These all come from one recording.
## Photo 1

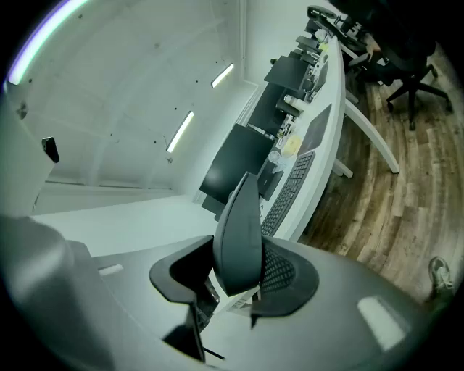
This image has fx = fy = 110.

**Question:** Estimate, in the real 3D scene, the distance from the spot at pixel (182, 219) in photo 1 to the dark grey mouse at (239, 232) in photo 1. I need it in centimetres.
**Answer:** 254 centimeters

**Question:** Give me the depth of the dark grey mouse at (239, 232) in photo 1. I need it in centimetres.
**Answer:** 8 centimeters

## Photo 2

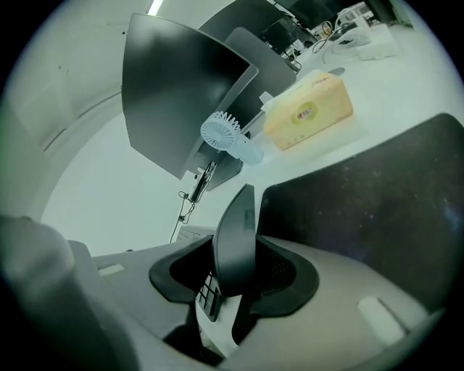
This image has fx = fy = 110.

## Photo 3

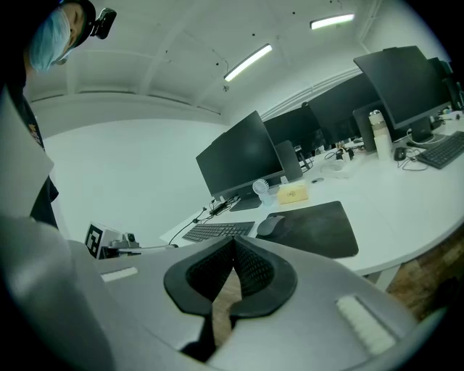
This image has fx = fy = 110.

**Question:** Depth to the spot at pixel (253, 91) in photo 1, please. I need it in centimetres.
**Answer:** 343 centimeters

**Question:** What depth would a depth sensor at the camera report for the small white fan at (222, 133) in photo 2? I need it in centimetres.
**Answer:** 18 centimeters

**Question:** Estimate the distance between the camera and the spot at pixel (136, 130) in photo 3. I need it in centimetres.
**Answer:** 144 centimeters

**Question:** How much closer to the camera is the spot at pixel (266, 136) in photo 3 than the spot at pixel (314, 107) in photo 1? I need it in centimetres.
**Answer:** 8 centimeters

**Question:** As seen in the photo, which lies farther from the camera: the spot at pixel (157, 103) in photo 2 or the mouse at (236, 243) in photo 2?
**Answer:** the spot at pixel (157, 103) in photo 2

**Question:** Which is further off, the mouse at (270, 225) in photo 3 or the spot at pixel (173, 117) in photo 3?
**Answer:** the spot at pixel (173, 117) in photo 3

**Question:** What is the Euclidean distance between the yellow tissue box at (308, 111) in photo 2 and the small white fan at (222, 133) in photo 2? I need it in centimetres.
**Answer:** 14 centimeters

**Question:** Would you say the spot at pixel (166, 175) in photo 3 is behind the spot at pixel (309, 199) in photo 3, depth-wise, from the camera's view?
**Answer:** yes

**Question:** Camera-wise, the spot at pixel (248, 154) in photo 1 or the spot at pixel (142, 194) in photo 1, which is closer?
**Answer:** the spot at pixel (248, 154) in photo 1

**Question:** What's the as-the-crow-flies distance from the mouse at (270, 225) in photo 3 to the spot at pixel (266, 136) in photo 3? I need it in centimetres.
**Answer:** 37 centimeters

